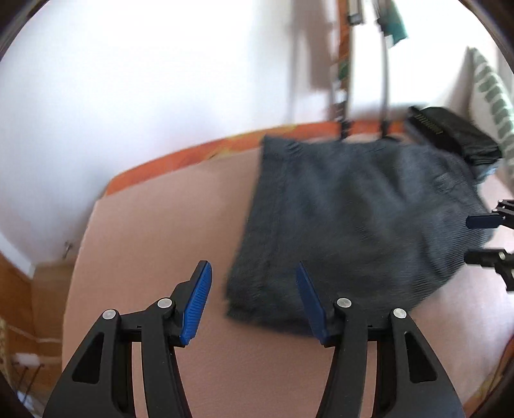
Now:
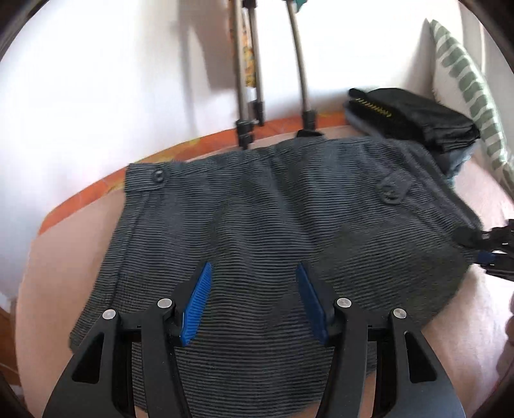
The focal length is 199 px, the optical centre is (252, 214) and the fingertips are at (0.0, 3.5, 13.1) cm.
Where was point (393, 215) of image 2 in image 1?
[443, 201]
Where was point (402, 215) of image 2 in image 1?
[448, 203]
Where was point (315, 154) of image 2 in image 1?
[399, 154]
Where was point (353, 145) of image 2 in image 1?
[420, 151]
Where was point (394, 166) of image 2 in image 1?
[444, 169]
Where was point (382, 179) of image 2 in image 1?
[436, 177]
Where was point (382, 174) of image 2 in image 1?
[436, 173]
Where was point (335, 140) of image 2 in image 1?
[409, 146]
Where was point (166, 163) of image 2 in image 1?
[294, 140]
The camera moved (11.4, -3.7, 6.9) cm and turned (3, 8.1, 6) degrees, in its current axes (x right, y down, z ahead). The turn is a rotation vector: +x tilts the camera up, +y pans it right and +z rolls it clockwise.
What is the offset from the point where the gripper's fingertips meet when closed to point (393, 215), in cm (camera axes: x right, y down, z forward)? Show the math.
Same point in image 1: (443, 201)
Lens distortion: too large to triangulate
Depth ~ 16.4 cm
Right of the camera ~ 14.3 cm
Down from the camera ~ 0.1 cm
From the fingertips = (right, down, depth) - fingertips = (14.3, 0.1, 16.4) - (0.0, 3.5, 13.1) = (14.3, -3.4, 3.3) cm
Is that point where the fingertips would close? no
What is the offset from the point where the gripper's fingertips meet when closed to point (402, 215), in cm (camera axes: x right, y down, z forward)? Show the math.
Same point in image 1: (448, 203)
Lens distortion: too large to triangulate
Depth ~ 16.1 cm
Right of the camera ~ 15.4 cm
Down from the camera ~ 0.2 cm
From the fingertips = (right, down, depth) - fingertips = (15.4, 0.2, 16.1) - (0.0, 3.5, 13.1) = (15.4, -3.3, 3.0) cm
Is that point where the fingertips would close? no
